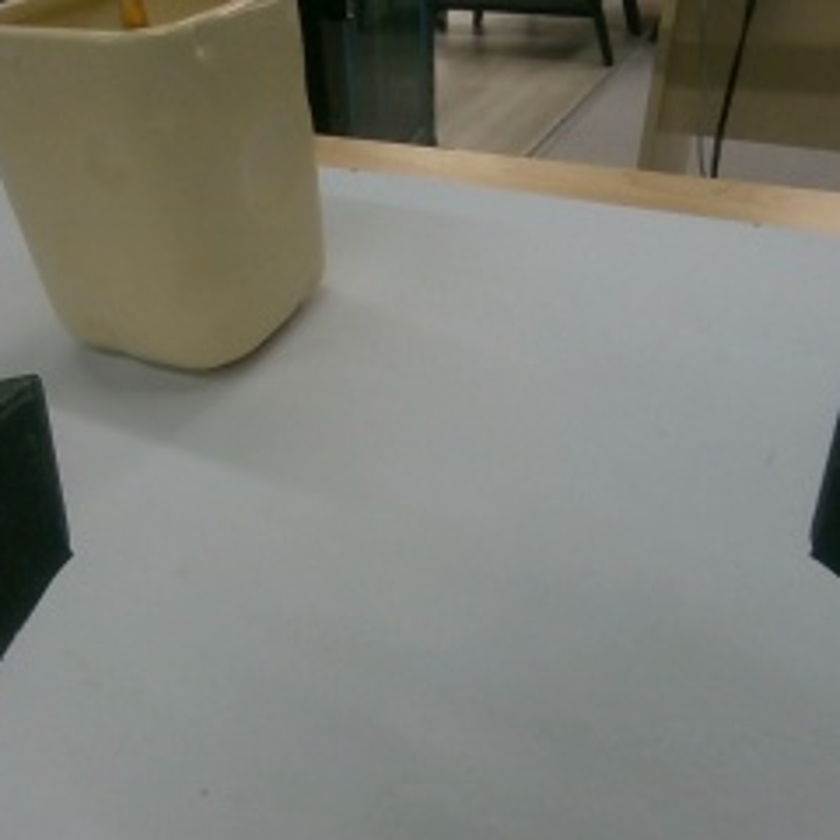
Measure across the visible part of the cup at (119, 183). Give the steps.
Physical size ≈ 10.0 cm
Edge pixels: (9, 197), (314, 159)
Size in pixels = √((314 − 9)² + (197 − 159)²) = 307 px
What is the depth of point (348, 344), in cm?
27.8
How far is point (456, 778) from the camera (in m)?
0.152
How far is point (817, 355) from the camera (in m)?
0.256
